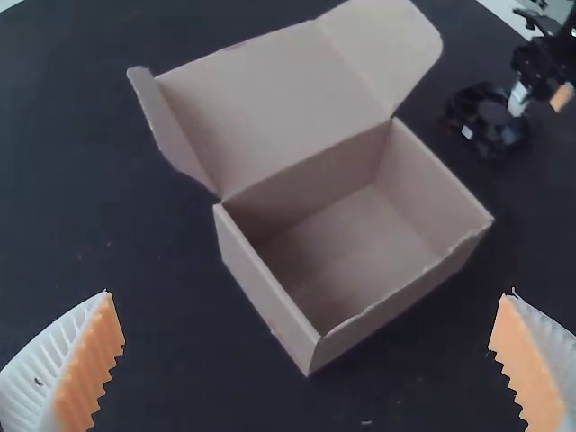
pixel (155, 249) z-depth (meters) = 0.430
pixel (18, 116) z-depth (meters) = 0.511
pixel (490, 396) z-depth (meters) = 0.378
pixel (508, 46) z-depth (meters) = 0.667
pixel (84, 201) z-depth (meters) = 0.451
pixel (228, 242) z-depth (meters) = 0.375
